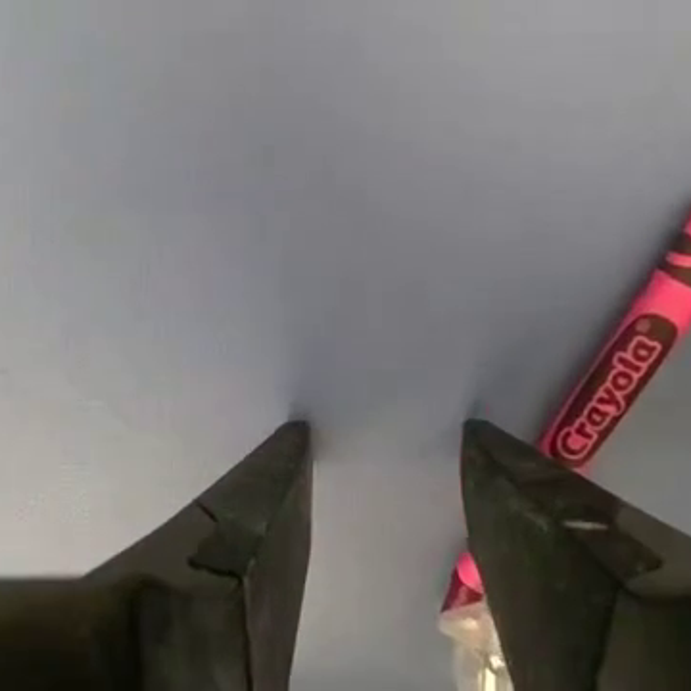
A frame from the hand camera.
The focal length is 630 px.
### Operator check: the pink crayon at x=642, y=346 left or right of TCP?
Right.

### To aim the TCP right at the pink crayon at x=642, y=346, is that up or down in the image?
Up.

